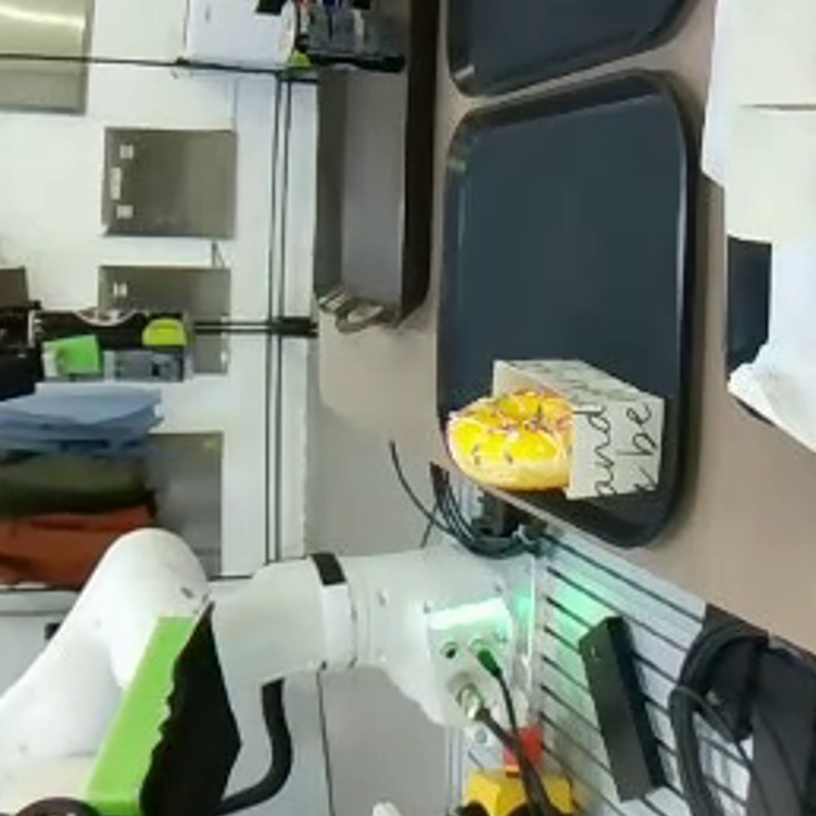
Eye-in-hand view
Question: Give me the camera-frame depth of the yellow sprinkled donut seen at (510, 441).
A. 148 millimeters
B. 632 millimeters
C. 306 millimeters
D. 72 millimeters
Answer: B

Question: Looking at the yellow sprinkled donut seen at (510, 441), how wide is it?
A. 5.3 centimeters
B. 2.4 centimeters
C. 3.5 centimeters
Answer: A

